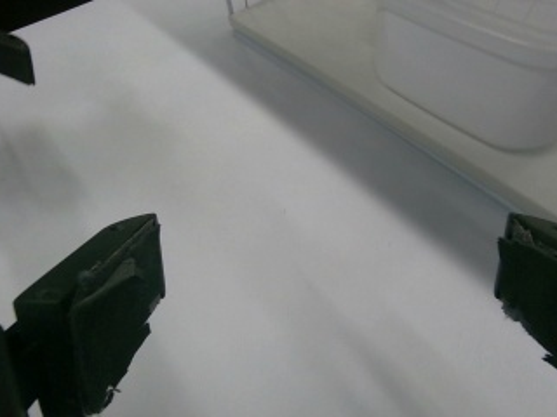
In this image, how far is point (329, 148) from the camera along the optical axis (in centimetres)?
23.8

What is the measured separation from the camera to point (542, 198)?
18.0cm

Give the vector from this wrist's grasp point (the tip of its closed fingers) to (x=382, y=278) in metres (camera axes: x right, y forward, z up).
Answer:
(0.036, 0.071, -0.028)

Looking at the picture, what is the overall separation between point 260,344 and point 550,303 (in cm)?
12.6

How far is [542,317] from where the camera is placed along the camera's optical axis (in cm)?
7.6

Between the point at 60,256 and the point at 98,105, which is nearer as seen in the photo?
the point at 60,256

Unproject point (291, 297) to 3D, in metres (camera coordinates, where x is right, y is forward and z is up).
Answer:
(0.007, 0.184, -0.044)

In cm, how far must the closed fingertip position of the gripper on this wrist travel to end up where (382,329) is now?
8.2

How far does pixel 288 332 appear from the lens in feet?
0.571

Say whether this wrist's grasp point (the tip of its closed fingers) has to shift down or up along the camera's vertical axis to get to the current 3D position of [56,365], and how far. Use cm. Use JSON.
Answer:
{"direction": "down", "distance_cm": 1.9}

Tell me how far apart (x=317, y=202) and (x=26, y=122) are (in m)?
0.234

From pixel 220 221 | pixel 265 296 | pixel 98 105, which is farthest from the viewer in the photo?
pixel 98 105

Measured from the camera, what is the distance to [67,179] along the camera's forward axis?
253 millimetres

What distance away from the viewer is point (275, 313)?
0.592 feet

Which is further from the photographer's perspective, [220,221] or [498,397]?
[220,221]

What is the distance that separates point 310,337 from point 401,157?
12.1 centimetres

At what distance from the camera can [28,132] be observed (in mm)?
286

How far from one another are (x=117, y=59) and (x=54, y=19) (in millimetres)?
117

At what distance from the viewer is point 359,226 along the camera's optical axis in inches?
7.94

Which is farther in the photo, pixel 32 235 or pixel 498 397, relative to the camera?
pixel 32 235

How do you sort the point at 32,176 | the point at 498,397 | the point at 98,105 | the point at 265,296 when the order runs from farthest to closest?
1. the point at 98,105
2. the point at 32,176
3. the point at 265,296
4. the point at 498,397

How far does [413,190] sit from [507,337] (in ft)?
0.288

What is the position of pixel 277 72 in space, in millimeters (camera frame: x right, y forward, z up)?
(0, 292, 105)

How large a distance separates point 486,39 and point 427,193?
3.23 inches

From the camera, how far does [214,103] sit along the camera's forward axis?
0.280 m

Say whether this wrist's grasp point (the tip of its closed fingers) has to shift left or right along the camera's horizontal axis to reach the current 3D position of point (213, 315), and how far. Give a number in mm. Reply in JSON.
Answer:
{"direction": "left", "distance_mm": 46}

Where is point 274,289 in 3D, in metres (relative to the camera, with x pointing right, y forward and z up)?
(-0.002, 0.188, -0.040)
